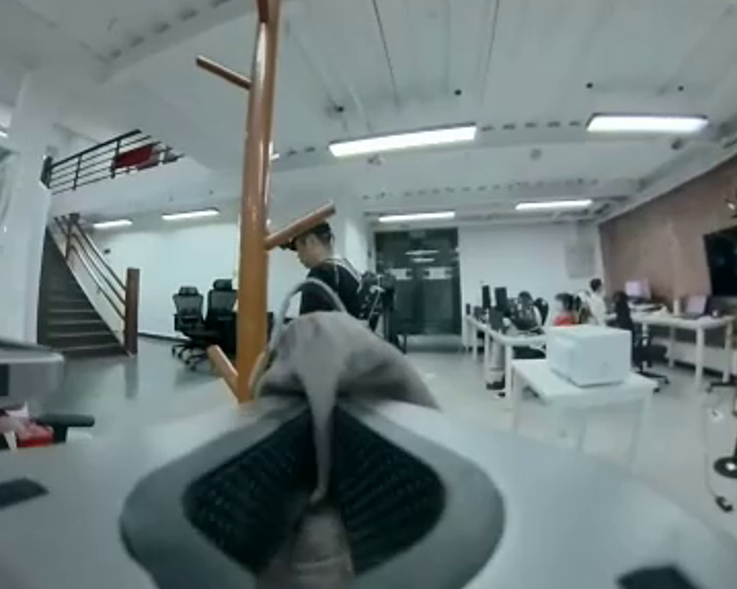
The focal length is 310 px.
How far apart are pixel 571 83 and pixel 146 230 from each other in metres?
6.090

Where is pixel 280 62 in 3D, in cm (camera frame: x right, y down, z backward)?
(-58.9, -161.4, -173.0)

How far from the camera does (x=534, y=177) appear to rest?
162.48 inches

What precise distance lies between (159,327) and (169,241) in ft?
4.891

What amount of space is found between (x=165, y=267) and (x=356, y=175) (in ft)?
11.274

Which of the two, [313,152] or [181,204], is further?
[181,204]

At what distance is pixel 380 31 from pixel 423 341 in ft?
17.422

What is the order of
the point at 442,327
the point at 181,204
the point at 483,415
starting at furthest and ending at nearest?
the point at 442,327 > the point at 181,204 > the point at 483,415

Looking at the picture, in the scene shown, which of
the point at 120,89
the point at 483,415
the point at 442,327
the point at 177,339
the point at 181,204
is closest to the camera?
the point at 120,89

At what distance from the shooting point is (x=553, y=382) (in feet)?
5.369

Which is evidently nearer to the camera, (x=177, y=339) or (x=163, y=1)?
(x=163, y=1)

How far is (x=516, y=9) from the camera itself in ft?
4.306

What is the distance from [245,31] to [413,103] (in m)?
1.587

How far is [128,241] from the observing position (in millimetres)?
4543

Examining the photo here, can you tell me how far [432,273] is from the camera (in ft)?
17.966

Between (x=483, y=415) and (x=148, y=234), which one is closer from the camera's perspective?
(x=483, y=415)

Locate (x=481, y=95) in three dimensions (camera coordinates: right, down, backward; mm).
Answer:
(998, -1618, -2225)

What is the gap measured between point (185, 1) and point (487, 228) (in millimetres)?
5099

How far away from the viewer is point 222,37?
123.0cm

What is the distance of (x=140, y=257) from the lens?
4.520 meters

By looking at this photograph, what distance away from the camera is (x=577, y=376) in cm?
145.5

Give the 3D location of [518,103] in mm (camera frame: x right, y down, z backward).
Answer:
(1402, -1643, -2358)

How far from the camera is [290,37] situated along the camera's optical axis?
1499 millimetres
